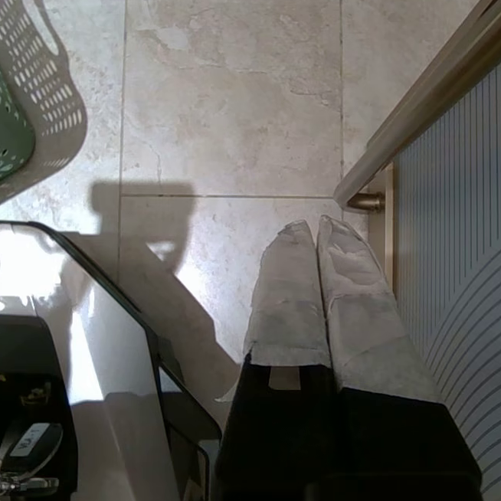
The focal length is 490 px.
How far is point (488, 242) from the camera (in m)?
0.380
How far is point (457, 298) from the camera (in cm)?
43.2
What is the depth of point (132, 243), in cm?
72.1
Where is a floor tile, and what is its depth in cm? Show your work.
Position in the image: (232, 43)
Edges: (125, 86), (339, 86)
Apparent size = 339 - 125 = 214 px
Real size ≈ 32.3 cm
Depth = focal length × real size / apparent size = 490 × 32.3 / 214 = 74.0 cm
